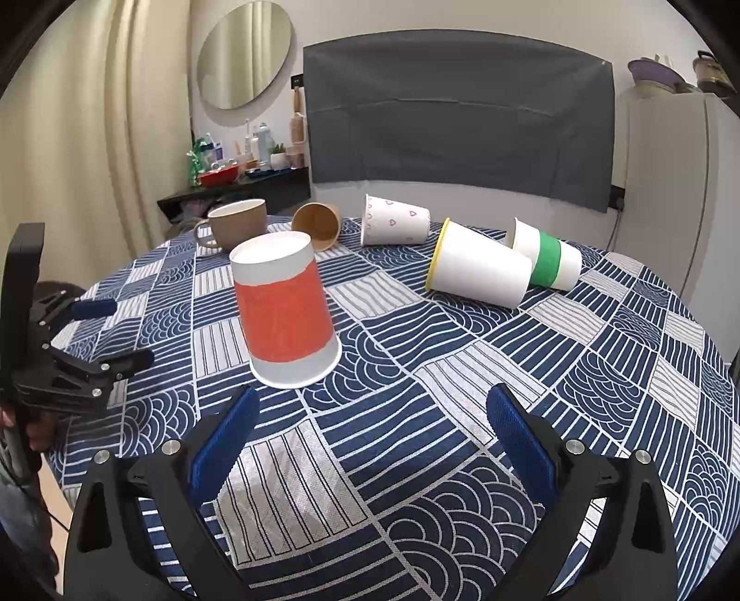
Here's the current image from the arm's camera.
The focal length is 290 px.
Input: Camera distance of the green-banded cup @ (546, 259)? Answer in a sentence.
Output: The green-banded cup @ (546, 259) sits 0.259m from the camera.
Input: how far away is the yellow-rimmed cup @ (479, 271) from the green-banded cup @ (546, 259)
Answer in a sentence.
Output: Between the green-banded cup @ (546, 259) and the yellow-rimmed cup @ (479, 271), the distance is 0.099m.
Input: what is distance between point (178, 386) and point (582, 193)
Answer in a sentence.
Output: The real-world distance between point (178, 386) and point (582, 193) is approximately 1.161m.
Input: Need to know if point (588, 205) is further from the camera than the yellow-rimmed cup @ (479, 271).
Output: Yes
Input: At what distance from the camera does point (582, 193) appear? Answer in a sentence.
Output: Point (582, 193) is at a depth of 0.737m.
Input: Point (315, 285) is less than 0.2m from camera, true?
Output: Yes
